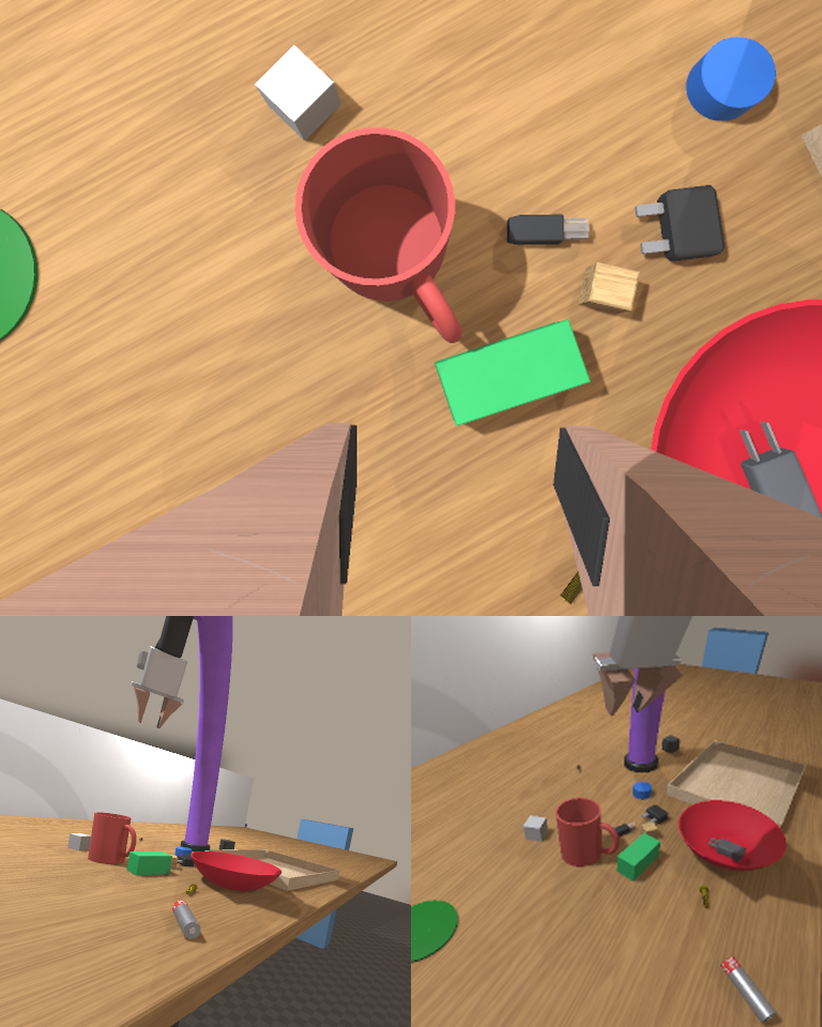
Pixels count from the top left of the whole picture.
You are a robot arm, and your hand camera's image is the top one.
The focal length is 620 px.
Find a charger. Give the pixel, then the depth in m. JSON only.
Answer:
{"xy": [685, 223], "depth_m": 0.351}

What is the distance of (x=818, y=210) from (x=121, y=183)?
422 mm

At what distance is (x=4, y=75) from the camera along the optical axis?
38.4 centimetres

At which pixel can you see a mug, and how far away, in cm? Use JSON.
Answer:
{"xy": [379, 217], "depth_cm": 37.0}

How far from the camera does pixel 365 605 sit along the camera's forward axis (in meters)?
0.359

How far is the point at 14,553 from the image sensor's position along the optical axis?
36.4cm

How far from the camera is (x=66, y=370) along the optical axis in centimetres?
37.1

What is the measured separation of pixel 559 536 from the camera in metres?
0.360

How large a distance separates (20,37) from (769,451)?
518 mm

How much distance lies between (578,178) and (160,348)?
0.899ft

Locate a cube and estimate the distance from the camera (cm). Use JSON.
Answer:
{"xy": [299, 92], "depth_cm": 34.7}

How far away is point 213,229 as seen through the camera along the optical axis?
37.5 centimetres

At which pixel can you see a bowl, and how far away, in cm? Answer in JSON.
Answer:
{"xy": [756, 388], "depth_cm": 35.9}

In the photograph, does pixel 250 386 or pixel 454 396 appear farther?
pixel 250 386

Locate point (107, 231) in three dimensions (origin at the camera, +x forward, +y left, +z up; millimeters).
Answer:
(376, 187, 47)

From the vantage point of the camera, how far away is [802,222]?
14.55 inches

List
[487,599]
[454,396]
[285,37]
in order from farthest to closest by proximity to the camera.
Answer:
[285,37], [487,599], [454,396]

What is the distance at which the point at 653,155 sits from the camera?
374 mm

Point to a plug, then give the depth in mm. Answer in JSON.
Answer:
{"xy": [544, 230], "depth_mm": 358}

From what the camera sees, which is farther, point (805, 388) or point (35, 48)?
point (35, 48)

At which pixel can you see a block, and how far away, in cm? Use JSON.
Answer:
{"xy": [608, 288], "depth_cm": 34.3}

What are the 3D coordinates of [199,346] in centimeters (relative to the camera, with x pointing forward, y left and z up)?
(37.1, 12.8, -2.3)

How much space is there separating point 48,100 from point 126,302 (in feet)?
0.451
